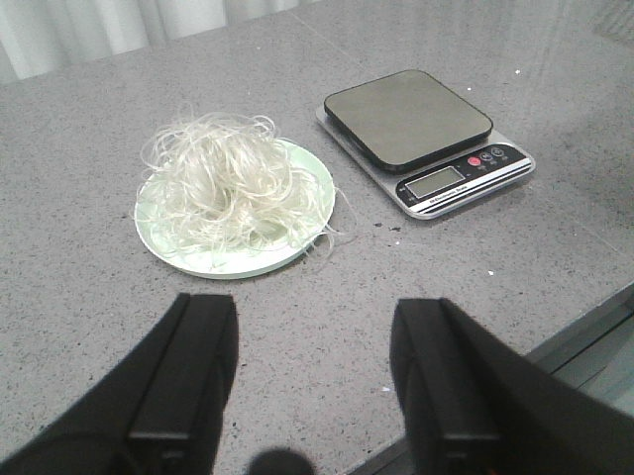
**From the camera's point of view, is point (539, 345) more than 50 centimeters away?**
nope

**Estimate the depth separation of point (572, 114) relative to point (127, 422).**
around 48.8 centimeters

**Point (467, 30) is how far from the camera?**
around 72.1 centimeters

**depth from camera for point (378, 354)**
around 35.5 centimeters

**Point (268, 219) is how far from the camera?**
around 40.8 centimeters

